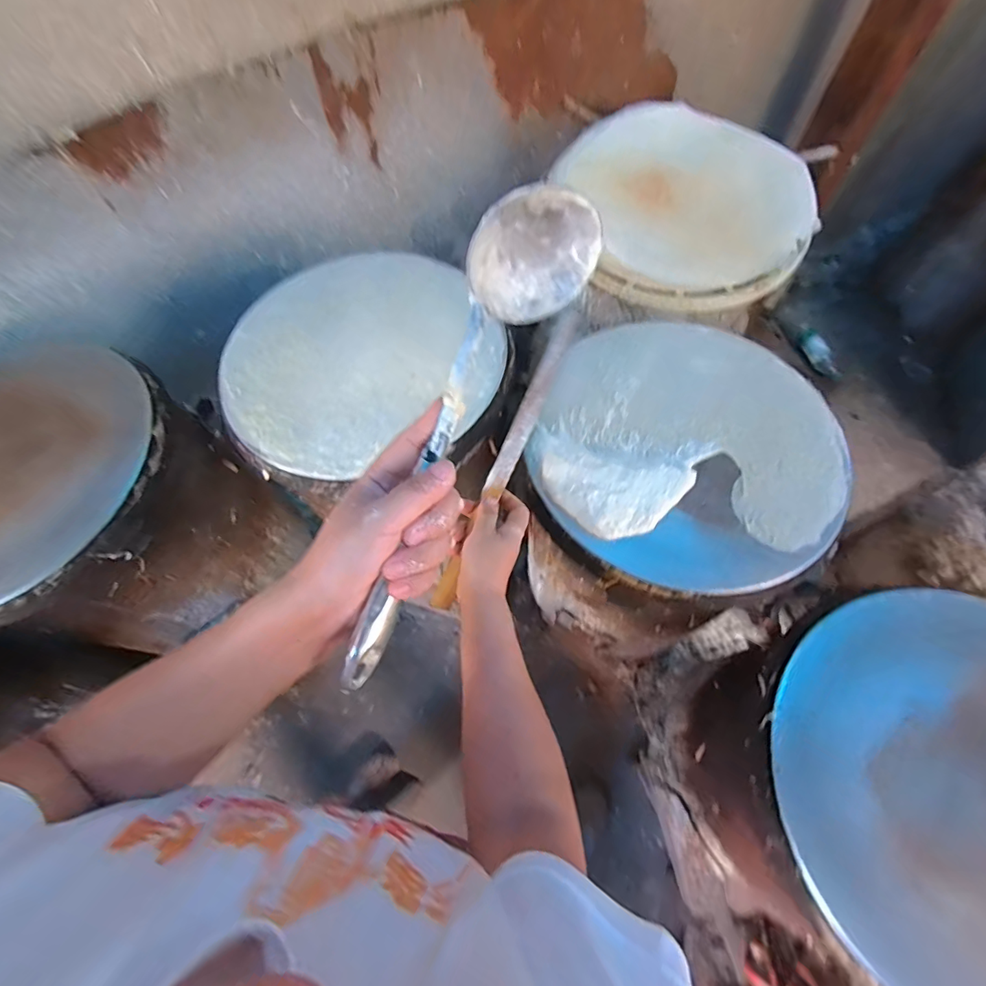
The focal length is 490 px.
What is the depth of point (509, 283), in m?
0.279
